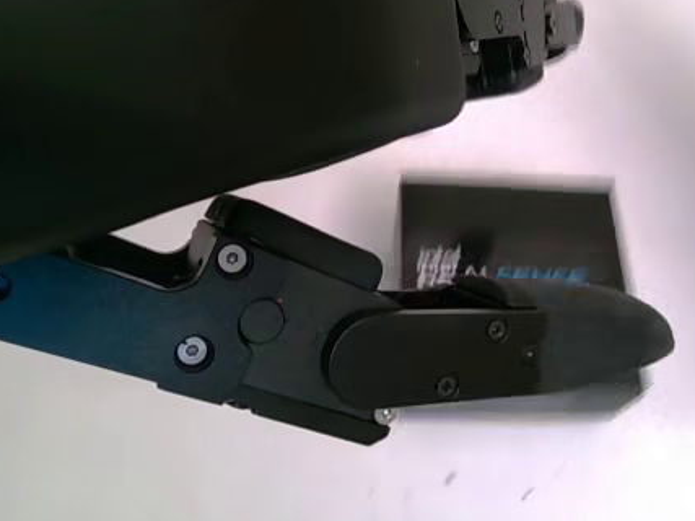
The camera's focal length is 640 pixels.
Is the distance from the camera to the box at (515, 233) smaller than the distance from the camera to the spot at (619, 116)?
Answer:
Yes
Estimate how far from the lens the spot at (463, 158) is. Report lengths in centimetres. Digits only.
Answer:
33.2
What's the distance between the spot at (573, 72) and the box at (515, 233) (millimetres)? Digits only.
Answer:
127
